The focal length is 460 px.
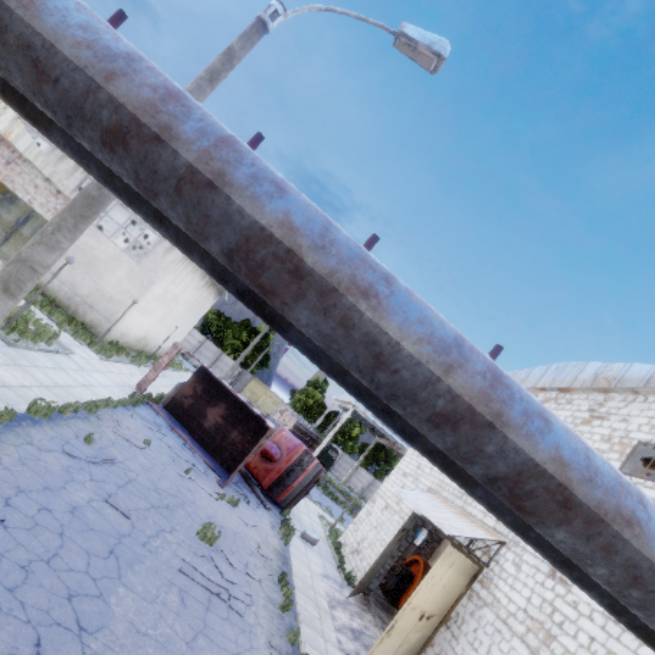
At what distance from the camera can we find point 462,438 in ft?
7.91

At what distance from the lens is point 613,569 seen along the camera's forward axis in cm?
243

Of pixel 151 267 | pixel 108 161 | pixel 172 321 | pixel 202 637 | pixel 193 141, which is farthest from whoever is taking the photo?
pixel 172 321

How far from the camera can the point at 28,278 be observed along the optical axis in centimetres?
642

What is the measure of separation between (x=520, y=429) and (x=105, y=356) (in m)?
25.5

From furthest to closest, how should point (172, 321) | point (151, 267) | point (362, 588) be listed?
point (172, 321), point (151, 267), point (362, 588)

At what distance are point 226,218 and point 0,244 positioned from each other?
14819mm

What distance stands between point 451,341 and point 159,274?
27442mm

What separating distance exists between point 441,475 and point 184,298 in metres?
23.4

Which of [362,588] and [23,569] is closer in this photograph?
[23,569]

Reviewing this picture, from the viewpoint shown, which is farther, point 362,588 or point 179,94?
point 362,588

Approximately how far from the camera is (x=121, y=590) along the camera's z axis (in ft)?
25.7

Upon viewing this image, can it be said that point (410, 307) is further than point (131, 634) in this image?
No

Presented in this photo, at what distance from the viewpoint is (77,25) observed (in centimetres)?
238

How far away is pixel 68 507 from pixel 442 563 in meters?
8.92

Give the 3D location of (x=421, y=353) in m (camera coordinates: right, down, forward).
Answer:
(0.48, 0.14, 2.36)

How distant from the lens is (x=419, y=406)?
2.42 meters

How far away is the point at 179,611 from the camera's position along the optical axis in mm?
8523

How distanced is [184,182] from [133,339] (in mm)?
31392

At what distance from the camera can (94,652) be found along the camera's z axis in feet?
20.2

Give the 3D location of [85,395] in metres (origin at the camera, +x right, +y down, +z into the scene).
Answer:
(-8.60, 2.46, 16.27)

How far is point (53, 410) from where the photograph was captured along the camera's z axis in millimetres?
12142

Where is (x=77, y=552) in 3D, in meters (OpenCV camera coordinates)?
(-4.47, 4.02, 7.94)
